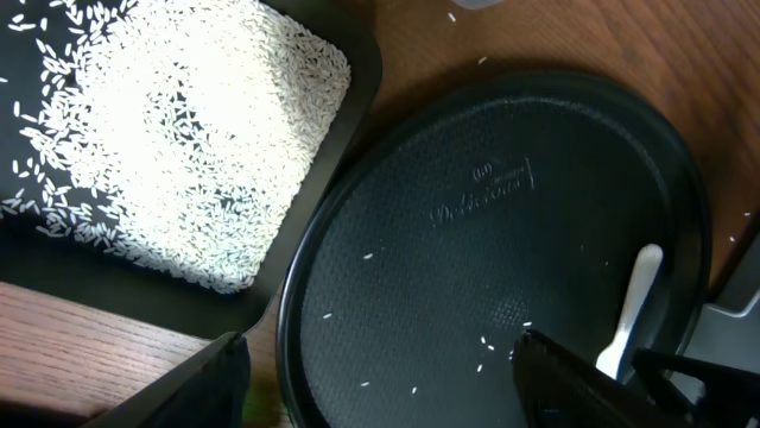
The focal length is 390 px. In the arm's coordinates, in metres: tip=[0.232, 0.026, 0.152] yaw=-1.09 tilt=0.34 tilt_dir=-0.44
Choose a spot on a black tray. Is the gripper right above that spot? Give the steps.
Black tray: at (54, 266)
Going straight down, the gripper lands at: (315, 209)
Error right in the image ≈ -0.138 m
Error up in the image ≈ -0.023 m
Image right, in the arm's axes = (cos(yaw), sin(yaw)) = (cos(-1.09), sin(-1.09)) = (0.462, -0.887)
Image up, in the arm's axes = (-sin(yaw), cos(yaw)) = (0.887, 0.462)
Move = error right × image right + error up × image up = -0.138 × (0.462, -0.887) + (-0.023) × (0.887, 0.462) = (-0.084, 0.112) m
New position = tip + move = (0.232, 0.026) + (-0.084, 0.112) = (0.148, 0.138) m
Distance to move = √((-0.084)² + 0.112²) = 0.140 m
Lined up (within 0.02 m)? 0.140 ≥ 0.02, so no
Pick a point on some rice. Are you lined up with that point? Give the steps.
Rice: at (194, 152)
Going straight down, the gripper lands at: (315, 209)
Error right in the image ≈ -0.066 m
Error up in the image ≈ 0.034 m
Image right, in the arm's axes = (cos(yaw), sin(yaw)) = (cos(-1.09), sin(-1.09)) = (0.462, -0.887)
Image up, in the arm's axes = (-sin(yaw), cos(yaw)) = (0.887, 0.462)
Move = error right × image right + error up × image up = -0.066 × (0.462, -0.887) + 0.034 × (0.887, 0.462) = (0.000, 0.074) m
New position = tip + move = (0.232, 0.026) + (0.000, 0.074) = (0.232, 0.100) m
Distance to move = √(0.000² + 0.074²) = 0.074 m
Lined up (within 0.02 m)? 0.074 ≥ 0.02, so no
